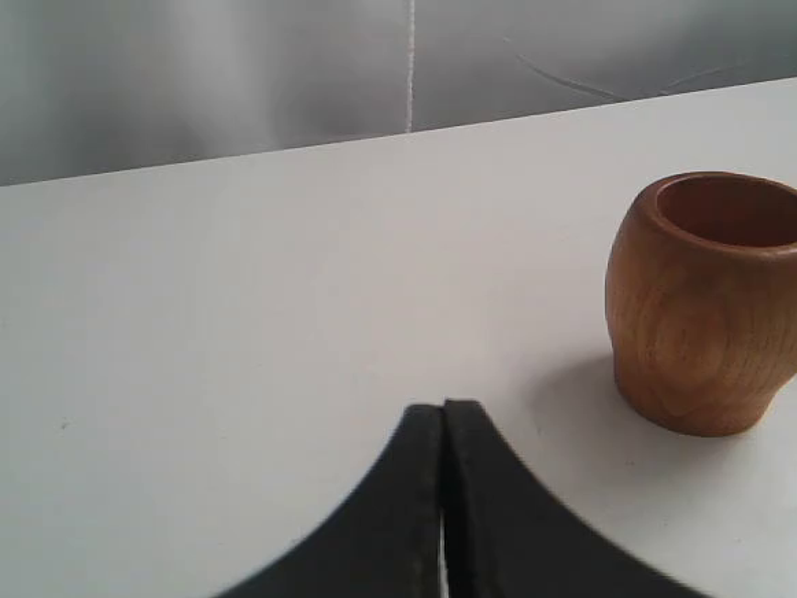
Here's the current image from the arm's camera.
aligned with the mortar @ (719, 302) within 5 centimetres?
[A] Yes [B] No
[B]
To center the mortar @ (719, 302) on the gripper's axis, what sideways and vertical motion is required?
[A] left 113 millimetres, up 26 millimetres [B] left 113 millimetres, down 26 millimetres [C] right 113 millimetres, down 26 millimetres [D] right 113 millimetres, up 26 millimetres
[C]
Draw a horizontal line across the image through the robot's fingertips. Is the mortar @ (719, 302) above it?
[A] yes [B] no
[A]
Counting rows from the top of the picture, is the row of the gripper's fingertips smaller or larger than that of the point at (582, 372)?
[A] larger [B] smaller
[A]
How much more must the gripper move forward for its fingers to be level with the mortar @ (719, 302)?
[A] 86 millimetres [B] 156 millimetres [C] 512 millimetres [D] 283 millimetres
[B]
